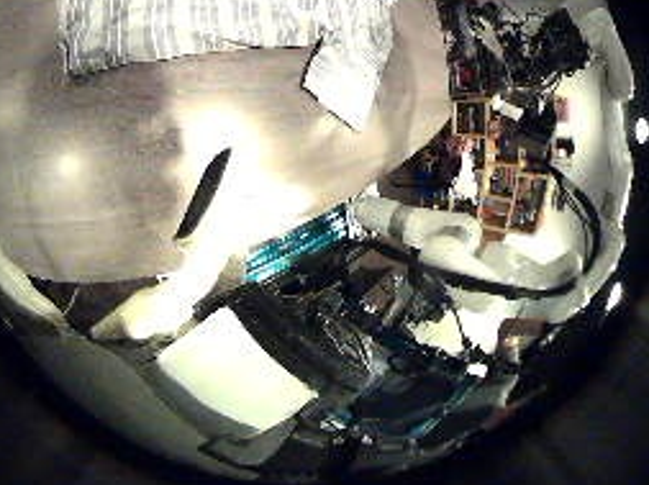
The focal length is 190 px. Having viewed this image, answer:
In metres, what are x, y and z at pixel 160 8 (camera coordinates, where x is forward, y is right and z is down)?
(0.052, -0.191, -0.220)

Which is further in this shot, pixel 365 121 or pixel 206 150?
pixel 365 121

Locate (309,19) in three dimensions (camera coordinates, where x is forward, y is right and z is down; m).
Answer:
(0.146, -0.014, -0.304)

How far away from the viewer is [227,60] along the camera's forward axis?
14.5 cm

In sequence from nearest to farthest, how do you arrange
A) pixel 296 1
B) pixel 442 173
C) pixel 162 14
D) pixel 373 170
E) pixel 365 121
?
pixel 162 14 → pixel 296 1 → pixel 365 121 → pixel 373 170 → pixel 442 173

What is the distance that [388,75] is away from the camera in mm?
324

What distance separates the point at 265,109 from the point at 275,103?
1.8 centimetres

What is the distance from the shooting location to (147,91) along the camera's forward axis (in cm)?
11.7

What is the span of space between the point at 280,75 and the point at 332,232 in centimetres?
43.0

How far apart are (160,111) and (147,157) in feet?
0.19

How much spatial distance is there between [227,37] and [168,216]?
9.57 inches

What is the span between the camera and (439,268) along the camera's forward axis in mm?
352

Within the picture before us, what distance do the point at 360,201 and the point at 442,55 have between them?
2.326 feet

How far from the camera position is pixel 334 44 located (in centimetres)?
19.0

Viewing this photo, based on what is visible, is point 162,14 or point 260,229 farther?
point 260,229

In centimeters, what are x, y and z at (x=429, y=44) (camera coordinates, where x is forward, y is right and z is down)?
(38.6, 41.6, -60.7)

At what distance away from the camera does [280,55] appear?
17.7 cm

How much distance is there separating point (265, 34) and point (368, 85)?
23.4 centimetres

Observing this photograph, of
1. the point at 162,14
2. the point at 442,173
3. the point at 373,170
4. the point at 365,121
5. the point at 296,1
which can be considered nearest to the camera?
the point at 162,14

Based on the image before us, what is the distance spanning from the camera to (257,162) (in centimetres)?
24.9

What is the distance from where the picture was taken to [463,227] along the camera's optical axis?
1.168 feet

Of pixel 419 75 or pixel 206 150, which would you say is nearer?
pixel 206 150

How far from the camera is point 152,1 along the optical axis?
0.04 metres
